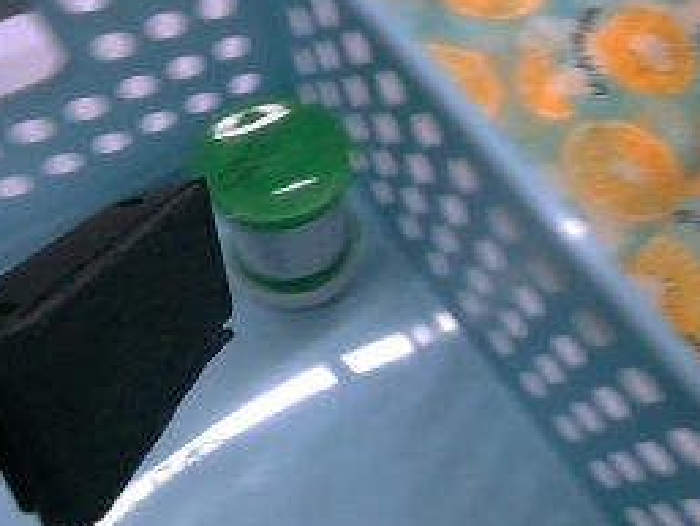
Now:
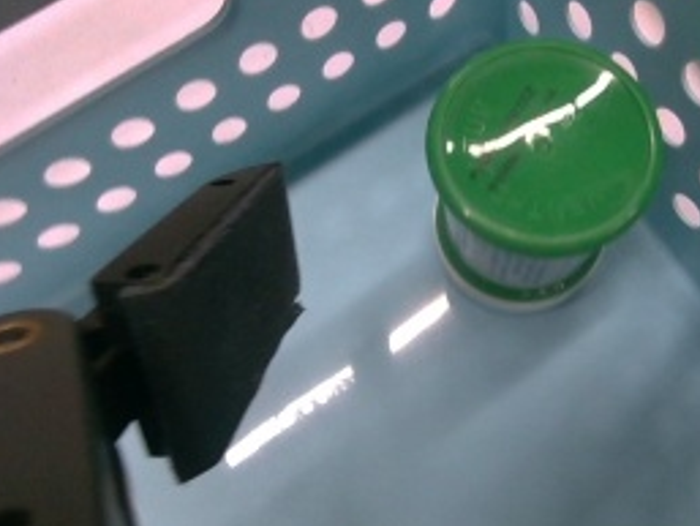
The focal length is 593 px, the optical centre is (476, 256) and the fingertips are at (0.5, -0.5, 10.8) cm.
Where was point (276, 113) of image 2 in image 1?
[105, 154]
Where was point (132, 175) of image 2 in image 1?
out of view
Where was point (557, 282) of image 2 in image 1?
[326, 268]
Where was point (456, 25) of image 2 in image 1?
[260, 101]
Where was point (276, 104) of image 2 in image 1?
[104, 148]
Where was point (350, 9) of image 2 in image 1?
[164, 80]
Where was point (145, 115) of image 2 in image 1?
out of view
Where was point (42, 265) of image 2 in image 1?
out of view
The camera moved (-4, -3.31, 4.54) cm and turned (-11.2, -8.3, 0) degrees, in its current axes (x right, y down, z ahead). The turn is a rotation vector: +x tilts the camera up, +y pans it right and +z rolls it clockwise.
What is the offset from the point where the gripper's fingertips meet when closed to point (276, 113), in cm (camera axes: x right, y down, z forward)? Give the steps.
Match in image 1: (105, 154)
Lens distortion: small
With the camera's turn undone = (105, 154) rotated by (11.2, 8.3, 0) degrees = (200, 42)
Parallax in x = 200 − 276 = -76 px
Pixels from centre = 200 − 476 = -276 px
Depth = (focal length × move right − pixels from centre × move ahead) / parallax = (593 × (-4) − (-276) × 4.54) / (-76) = (-2372 − (-1253.04)) / (-76) = -1118.96 / (-76) = 14.7 cm
Right of the camera = (x − centre x) × depth / focal length = (276 − 476) × 14.7 / 593 = -5.0 cm
Down from the camera = (y − centre y) × depth / focal length = (113 − 256) × 14.7 / 593 = -3.5 cm
Offset = (right, down, depth) − fingertips = (-5.0, -3.5, 14.7) − (0.5, -0.5, 10.8) = (-5.5, -3.0, 3.9) cm
Would the fingertips close on that exact spot? no
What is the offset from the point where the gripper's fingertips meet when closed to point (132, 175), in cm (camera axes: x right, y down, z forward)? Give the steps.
Match in image 1: out of view, so can't triangulate
Depth by eye ≈ 12.9 cm
Right of the camera = (x − centre x) × depth / focal length = (132 − 476) × 12.9 / 593 = -7.5 cm
Down from the camera = (y − centre y) × depth / focal length = (175 − 256) × 12.9 / 593 = -1.8 cm
Offset = (right, down, depth) − fingertips = (-7.5, -1.8, 12.9) − (0.5, -0.5, 10.8) = (-8.0, -1.3, 2.1) cm
Would the fingertips close on that exact spot? no
